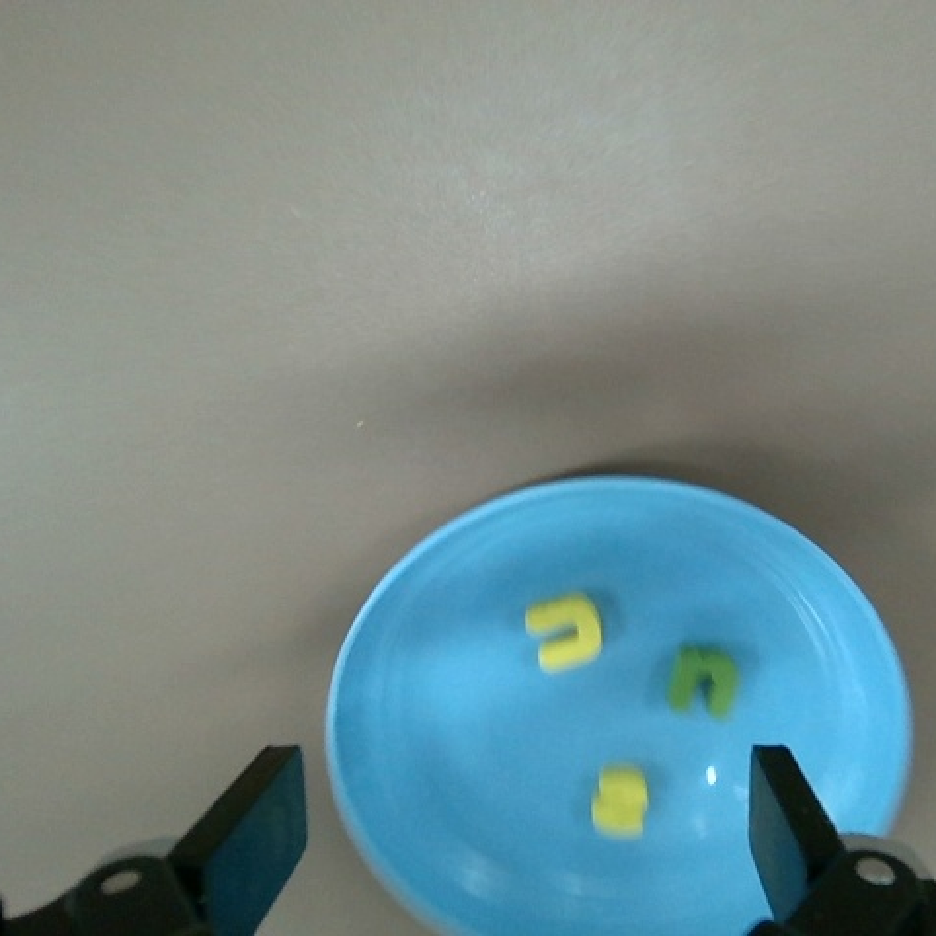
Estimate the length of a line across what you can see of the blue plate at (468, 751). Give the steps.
Physical span: about 19.2 cm
Edges: (328, 705), (907, 705)
Apparent span = 907 - 328 = 579 px
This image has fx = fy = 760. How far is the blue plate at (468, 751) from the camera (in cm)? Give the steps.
Distance from the camera = focal length * physical span / apparent span = 760 * 19.2 / 579 = 25.2 cm
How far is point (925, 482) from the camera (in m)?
0.25
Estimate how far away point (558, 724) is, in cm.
27.5
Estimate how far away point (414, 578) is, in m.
0.25
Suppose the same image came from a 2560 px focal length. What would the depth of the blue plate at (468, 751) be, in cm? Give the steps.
Distance from the camera = focal length * physical span / apparent span = 2560 * 19.2 / 579 = 84.9 cm
